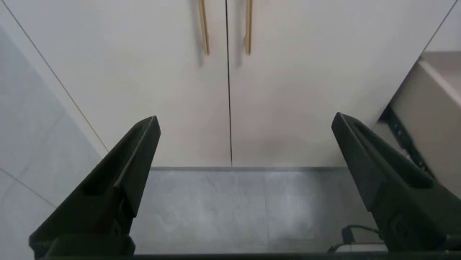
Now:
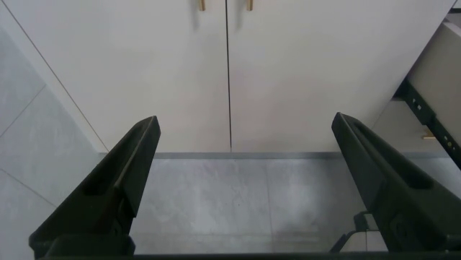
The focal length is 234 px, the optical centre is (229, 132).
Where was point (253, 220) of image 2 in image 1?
[252, 230]
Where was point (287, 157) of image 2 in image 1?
[284, 170]
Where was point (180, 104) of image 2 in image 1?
[185, 126]
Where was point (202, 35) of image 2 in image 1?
[205, 71]
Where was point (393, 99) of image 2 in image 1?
[379, 122]
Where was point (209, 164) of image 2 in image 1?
[211, 176]
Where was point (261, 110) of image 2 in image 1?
[258, 131]
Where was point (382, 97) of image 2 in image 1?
[369, 121]
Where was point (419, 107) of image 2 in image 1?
[399, 132]
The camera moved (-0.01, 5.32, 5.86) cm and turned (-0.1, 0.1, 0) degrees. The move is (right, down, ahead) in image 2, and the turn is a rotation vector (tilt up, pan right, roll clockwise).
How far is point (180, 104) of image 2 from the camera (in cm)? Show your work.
Same point in image 1: (185, 126)
Lens distortion: small
With the camera's turn undone = (185, 126) rotated by (0.1, -0.1, 0) degrees = (185, 126)
Parallax in y = 126 − 104 = 22 px
Pixels from centre = 126 − 132 = -6 px
Depth = (focal length × move down − pixels from centre × move ahead) / parallax = (234 × 5.32 − (-6) × 5.86) / 22 = (1244.88 − (-35.16)) / 22 = 1280.04 / 22 = 58.2 cm
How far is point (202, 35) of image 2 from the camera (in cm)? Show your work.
Same point in image 1: (205, 71)
Lens distortion: small
With the camera's turn undone = (205, 71) rotated by (0.1, -0.1, 0) degrees = (205, 71)
Parallax in y = 71 − 35 = 36 px
Pixels from centre = 71 − 132 = -61 px
Depth = (focal length × move down − pixels from centre × move ahead) / parallax = (234 × 5.32 − (-61) × 5.86) / 36 = (1244.88 − (-357.46)) / 36 = 1602.34 / 36 = 44.5 cm
